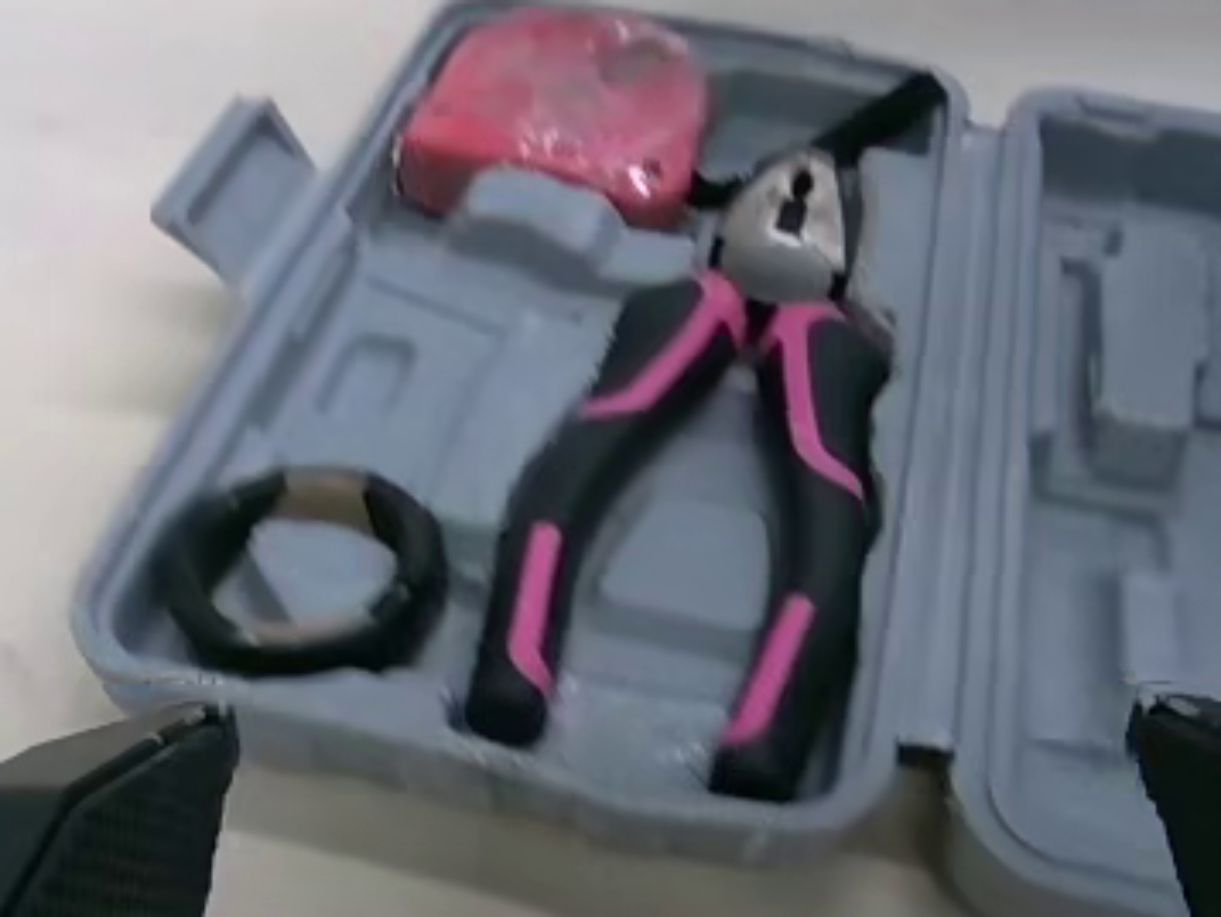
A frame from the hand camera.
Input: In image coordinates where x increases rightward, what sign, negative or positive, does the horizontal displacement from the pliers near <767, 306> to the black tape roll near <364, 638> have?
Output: Negative.
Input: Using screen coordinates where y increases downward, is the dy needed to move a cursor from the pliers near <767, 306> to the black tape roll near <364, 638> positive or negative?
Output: Positive.
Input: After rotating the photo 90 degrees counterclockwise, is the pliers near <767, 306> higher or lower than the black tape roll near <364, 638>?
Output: Higher.
